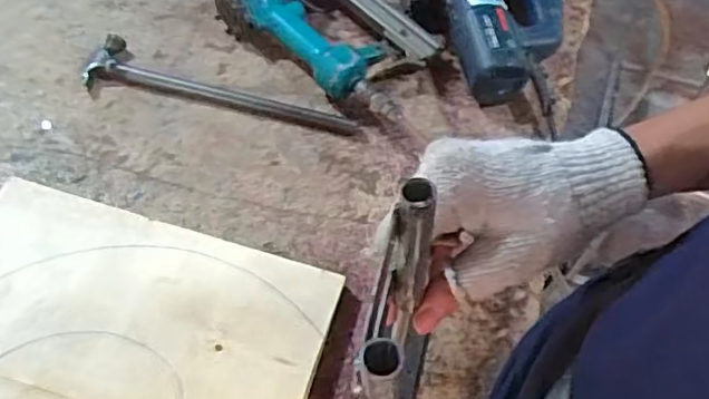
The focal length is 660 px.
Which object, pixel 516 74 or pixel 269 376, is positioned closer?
pixel 269 376

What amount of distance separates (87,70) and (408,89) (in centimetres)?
34.4

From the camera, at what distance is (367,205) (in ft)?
2.102

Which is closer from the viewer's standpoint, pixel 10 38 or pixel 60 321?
pixel 60 321

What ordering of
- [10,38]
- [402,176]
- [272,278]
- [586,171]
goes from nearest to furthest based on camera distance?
[586,171] < [272,278] < [402,176] < [10,38]

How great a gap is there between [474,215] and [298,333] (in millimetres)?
264

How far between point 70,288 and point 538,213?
16.36 inches

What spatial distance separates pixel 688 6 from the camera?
173.1 centimetres

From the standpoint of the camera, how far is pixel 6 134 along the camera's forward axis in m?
0.675

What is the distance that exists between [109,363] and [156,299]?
0.064 meters

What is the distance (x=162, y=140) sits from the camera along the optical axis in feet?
2.221

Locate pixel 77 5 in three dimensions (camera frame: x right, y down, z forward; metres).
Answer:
(-0.326, -0.229, 0.774)

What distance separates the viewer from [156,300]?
1.847 feet

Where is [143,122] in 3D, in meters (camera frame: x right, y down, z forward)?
(-0.221, -0.081, 0.688)

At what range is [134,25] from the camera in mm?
752

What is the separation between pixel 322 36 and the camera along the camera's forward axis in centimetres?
73.4

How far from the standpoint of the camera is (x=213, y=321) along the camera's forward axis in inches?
21.75

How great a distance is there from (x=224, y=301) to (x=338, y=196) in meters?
0.155

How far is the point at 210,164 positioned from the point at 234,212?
2.52 inches

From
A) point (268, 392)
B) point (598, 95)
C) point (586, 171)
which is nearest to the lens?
point (586, 171)

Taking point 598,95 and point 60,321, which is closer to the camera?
point 60,321

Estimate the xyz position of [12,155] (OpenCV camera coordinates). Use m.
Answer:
(-0.345, -0.044, 0.665)

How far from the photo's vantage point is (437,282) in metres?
0.343
